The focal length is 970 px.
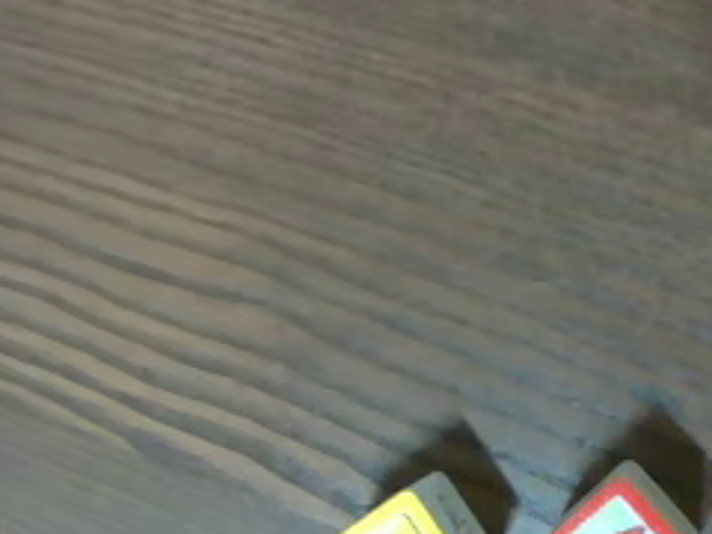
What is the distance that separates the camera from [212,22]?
1.009ft

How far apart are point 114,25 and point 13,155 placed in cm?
5.2

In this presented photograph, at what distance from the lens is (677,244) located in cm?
25.5

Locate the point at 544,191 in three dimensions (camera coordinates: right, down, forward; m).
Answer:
(0.053, -0.021, 0.269)

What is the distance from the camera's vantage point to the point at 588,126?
0.871ft

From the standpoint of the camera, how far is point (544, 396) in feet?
0.872

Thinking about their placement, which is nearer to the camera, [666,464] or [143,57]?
[666,464]

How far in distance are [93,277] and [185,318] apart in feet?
0.110

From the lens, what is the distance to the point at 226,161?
0.303 meters

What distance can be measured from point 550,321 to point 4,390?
0.176m

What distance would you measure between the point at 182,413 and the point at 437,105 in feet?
0.396

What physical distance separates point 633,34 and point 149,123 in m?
0.148

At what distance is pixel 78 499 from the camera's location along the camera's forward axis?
31.6 cm

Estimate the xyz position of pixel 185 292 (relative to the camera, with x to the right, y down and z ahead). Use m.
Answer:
(-0.050, 0.008, 0.306)

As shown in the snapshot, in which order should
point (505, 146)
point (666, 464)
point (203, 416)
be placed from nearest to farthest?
point (666, 464) < point (505, 146) < point (203, 416)

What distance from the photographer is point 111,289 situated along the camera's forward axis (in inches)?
12.41

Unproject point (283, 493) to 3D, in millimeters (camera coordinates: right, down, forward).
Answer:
(-21, 68, 292)

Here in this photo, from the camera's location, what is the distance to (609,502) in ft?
0.751

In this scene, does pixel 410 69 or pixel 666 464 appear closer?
pixel 666 464

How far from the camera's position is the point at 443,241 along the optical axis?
0.914 ft

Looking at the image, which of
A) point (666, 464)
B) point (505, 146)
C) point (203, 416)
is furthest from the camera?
point (203, 416)

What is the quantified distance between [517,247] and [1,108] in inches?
6.76

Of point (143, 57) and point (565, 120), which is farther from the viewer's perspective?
point (143, 57)
